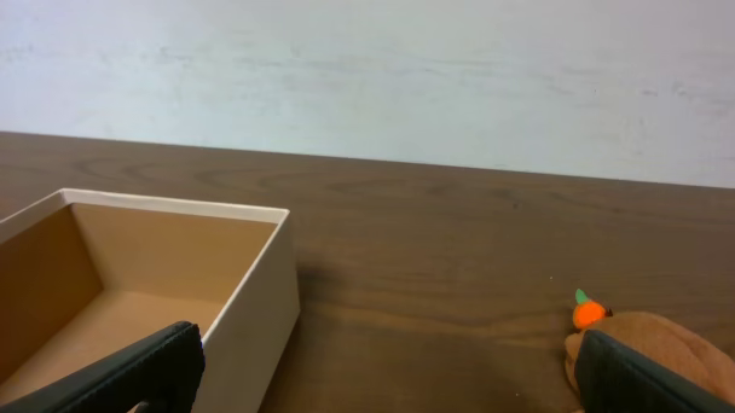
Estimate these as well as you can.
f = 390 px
Relative to the end effector, the brown plush toy at (654, 336) falls on the right.
Along the tool axis, the brown plush toy at (654, 336) sits beyond the tool tip by 116 mm.
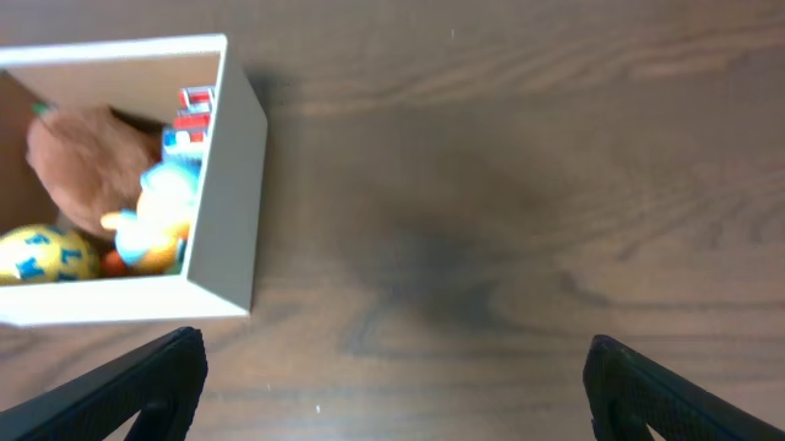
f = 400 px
Relative to the end effector, the brown plush toy at (91, 153) falls on the left.
Along the tool axis, the yellow ball at (47, 255) sits beyond the tool tip by 159 mm.
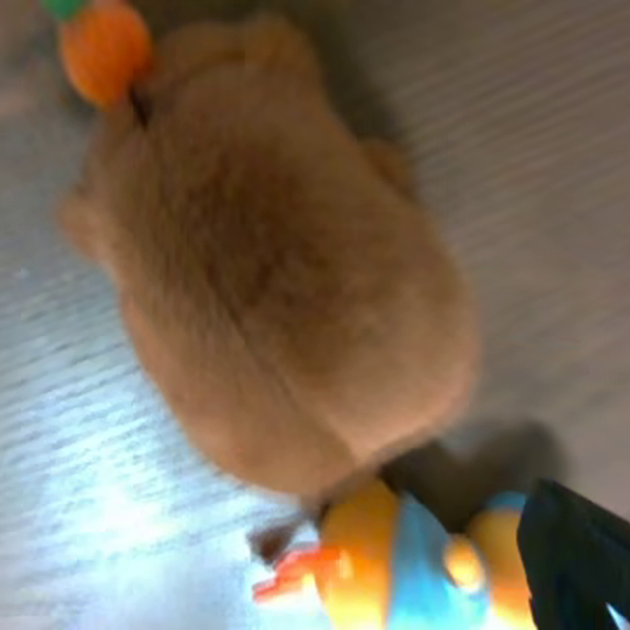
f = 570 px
Along the tool axis, the brown plush toy at (242, 212) sits beyond the tool tip by 35 mm.
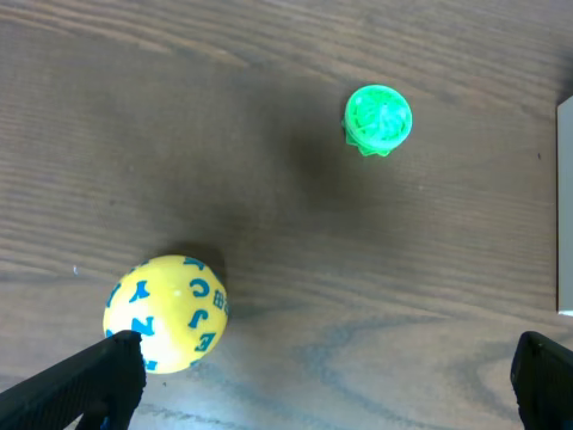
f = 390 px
Along the tool axis, the yellow ball at (167, 300) sits beyond the tool tip by 88 mm.
